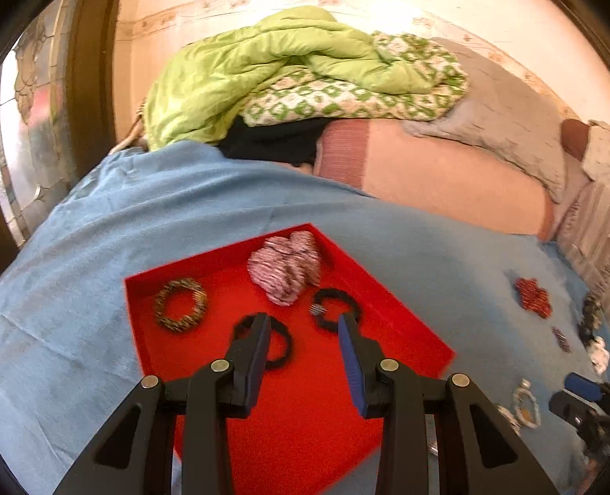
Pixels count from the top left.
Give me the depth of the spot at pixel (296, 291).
Looks like 233 millimeters.
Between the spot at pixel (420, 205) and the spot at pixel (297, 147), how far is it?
Looks like 325 millimeters.
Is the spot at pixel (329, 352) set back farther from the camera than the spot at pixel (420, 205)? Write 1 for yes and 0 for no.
0
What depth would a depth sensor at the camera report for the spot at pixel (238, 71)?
Depth: 431 millimeters.
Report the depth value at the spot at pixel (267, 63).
Approximately 449 millimeters.
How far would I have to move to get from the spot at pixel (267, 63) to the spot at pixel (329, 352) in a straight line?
roughly 601 millimeters
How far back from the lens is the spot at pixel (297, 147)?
Depth: 547 millimeters.
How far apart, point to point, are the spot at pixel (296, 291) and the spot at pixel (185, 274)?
About 120 millimeters.
